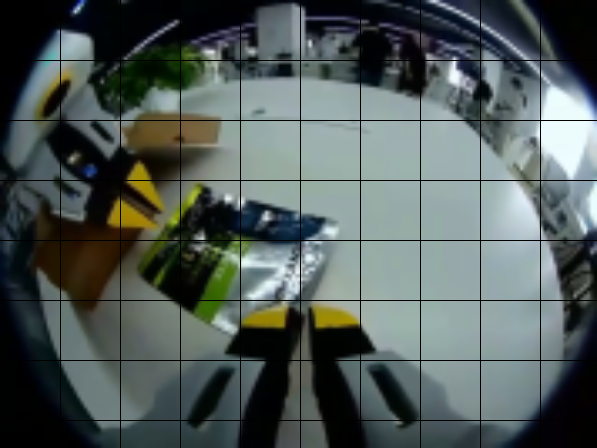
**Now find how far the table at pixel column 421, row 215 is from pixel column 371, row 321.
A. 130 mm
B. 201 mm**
A. 130 mm

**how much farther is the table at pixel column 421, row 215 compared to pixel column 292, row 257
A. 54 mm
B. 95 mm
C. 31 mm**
C. 31 mm

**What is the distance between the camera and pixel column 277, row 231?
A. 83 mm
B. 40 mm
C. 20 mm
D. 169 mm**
D. 169 mm

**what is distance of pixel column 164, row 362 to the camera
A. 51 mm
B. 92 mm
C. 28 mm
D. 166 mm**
B. 92 mm

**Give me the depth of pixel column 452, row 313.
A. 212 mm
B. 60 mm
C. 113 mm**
C. 113 mm

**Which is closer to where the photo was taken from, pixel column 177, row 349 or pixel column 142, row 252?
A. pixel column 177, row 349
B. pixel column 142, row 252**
A. pixel column 177, row 349

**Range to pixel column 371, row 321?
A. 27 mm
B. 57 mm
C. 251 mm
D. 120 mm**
D. 120 mm

